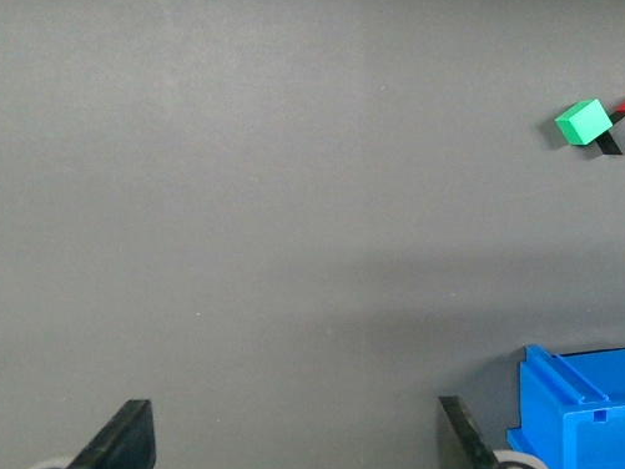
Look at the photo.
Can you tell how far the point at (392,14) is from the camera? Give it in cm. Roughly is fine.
52 centimetres
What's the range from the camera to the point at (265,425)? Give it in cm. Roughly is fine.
61 centimetres
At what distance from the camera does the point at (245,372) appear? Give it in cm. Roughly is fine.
60 centimetres
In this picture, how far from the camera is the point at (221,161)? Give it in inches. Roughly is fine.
22 inches
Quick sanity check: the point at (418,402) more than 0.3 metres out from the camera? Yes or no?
yes
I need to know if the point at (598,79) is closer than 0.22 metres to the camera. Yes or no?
no
